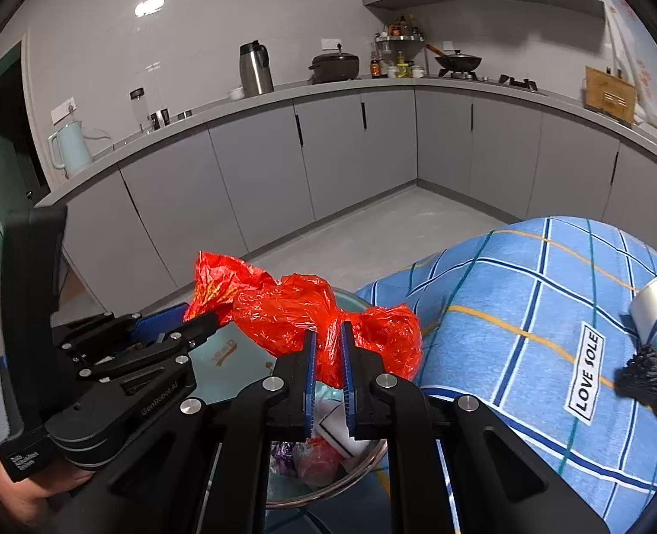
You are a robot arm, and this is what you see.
the red plastic bag near (311, 319) depth estimate:
0.129 metres
farther from viewpoint the point at (301, 214) vs the point at (229, 273):
the point at (301, 214)
the point at (283, 419) distance from viewpoint:
0.067 metres
the point at (370, 49) depth (from camera):
1.570 metres
the red plastic bag near (311, 319) to the point at (283, 419) straight line:
0.065 metres
